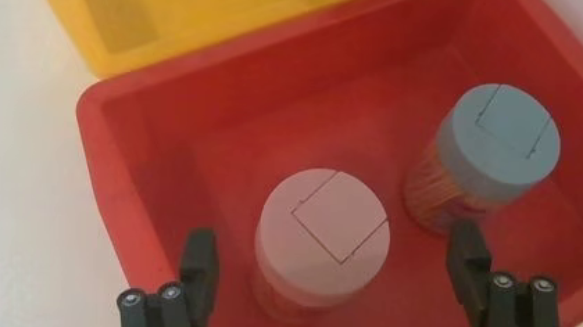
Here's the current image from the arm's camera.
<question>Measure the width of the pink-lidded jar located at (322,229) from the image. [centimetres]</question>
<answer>4.8 centimetres</answer>
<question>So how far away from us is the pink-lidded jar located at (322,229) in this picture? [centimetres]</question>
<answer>20.2 centimetres</answer>
